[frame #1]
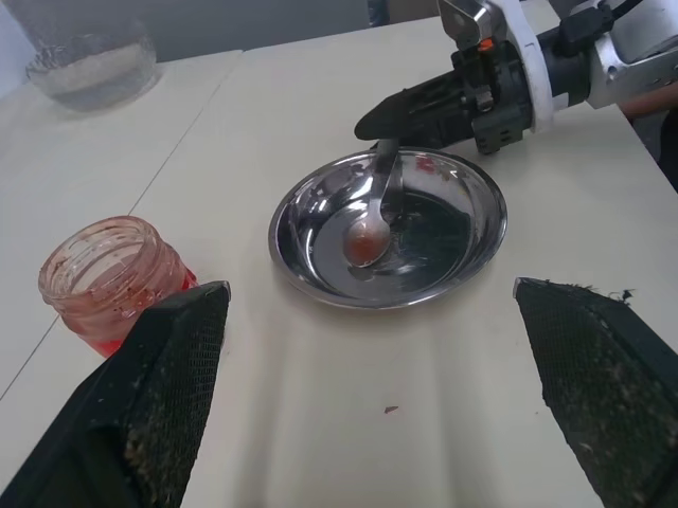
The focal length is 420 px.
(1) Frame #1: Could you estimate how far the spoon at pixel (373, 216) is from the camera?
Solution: Approximately 10.5 in.
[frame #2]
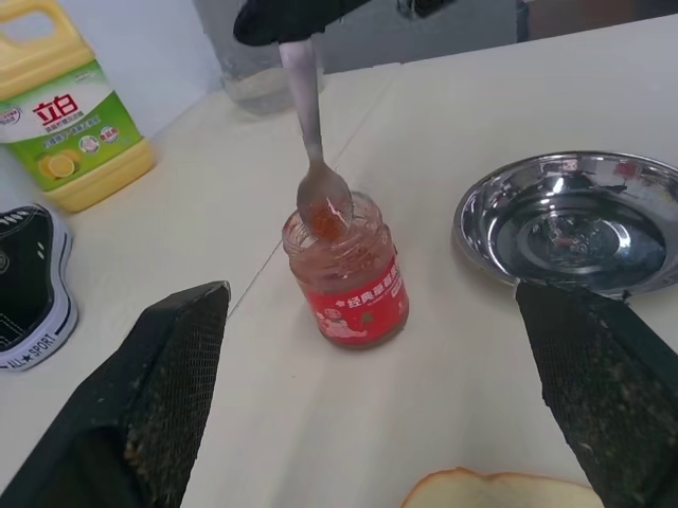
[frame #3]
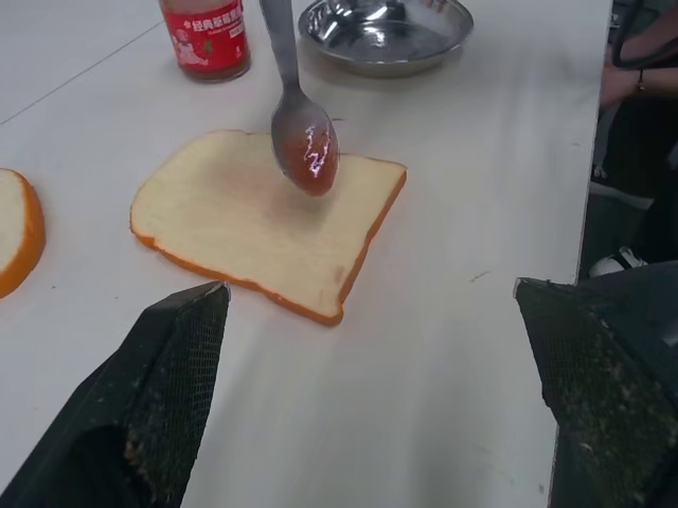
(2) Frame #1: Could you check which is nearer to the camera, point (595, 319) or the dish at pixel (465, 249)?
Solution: Point (595, 319) is closer.
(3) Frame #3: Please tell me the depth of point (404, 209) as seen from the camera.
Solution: Approximately 9.6 in.
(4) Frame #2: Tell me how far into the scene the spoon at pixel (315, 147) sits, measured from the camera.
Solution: The camera is 7.6 in from the spoon at pixel (315, 147).
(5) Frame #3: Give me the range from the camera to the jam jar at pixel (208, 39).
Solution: About 11.9 in from the camera.
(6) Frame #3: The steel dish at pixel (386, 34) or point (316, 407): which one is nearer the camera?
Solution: Point (316, 407), it seems.
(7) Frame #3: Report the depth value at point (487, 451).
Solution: 6.4 in from the camera.
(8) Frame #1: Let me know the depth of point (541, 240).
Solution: About 9.9 in.
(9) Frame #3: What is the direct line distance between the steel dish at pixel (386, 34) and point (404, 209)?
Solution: That's roughly 8.1 in.
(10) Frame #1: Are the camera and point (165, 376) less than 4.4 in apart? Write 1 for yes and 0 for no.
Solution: 1
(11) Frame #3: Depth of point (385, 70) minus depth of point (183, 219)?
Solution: 3.3 in behind.
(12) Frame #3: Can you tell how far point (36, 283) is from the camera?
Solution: That's 8.6 in.
